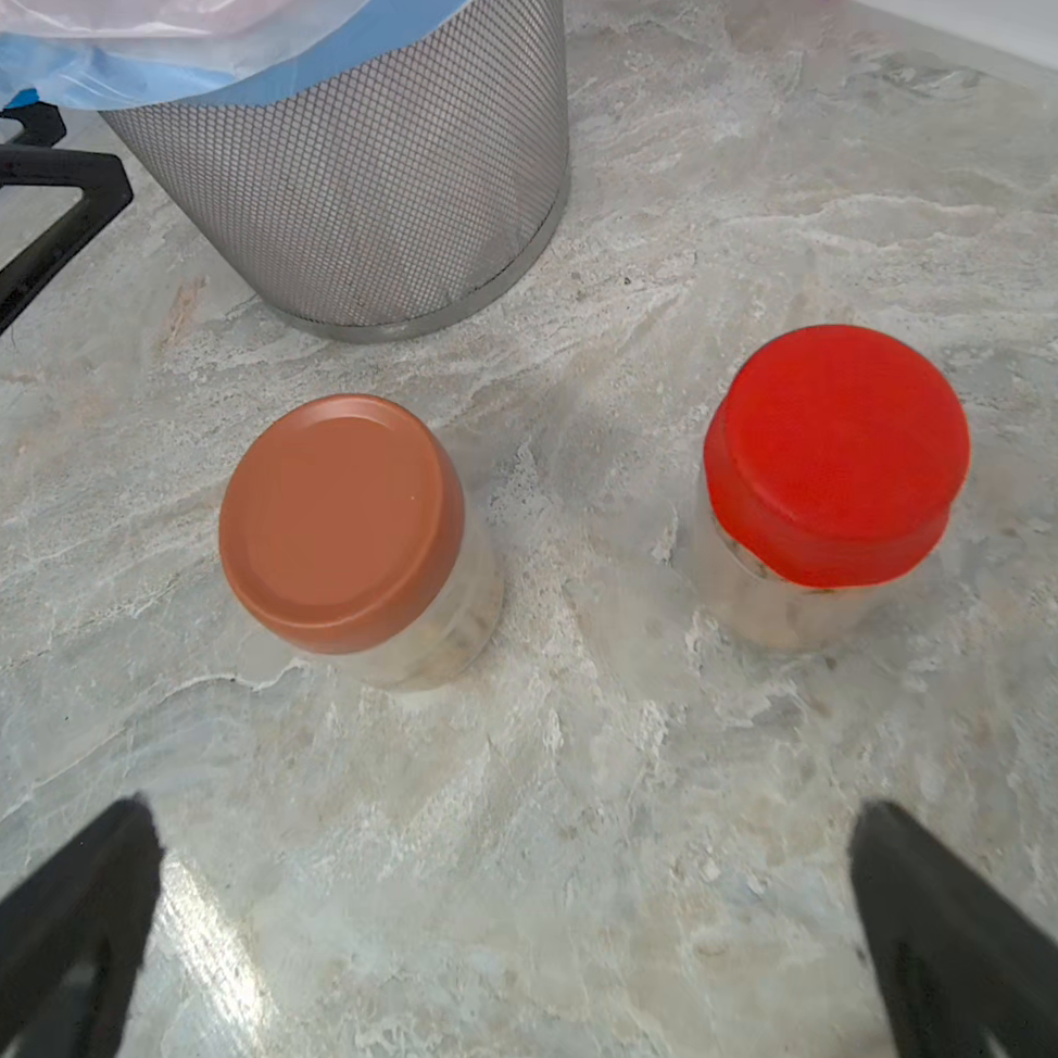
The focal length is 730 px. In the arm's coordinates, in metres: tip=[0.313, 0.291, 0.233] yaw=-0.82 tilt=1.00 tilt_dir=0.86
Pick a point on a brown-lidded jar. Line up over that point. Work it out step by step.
Brown-lidded jar: at (348, 525)
Spot straight below the gripper: (607, 864)
Gap right in the image ≈ -0.075 m
Gap up in the image ≈ 0.090 m
Image right, in the arm's axes = (cos(yaw), sin(yaw)) = (cos(-0.82), sin(-0.82)) = (0.682, -0.731)
Image up, in the arm's axes = (-sin(yaw), cos(yaw)) = (0.731, 0.682)
Move = gap right · image right + gap up · image up = -0.075 · (0.682, -0.731) + 0.090 · (0.731, 0.682) = (0.015, 0.116) m
Target = tip + move = (0.313, 0.291) + (0.015, 0.116) = (0.328, 0.407) m
Length of the move = √(0.015² + 0.116²) = 0.117 m
Lined up already (within 0.02 m)? 0.117 ≥ 0.02, so no
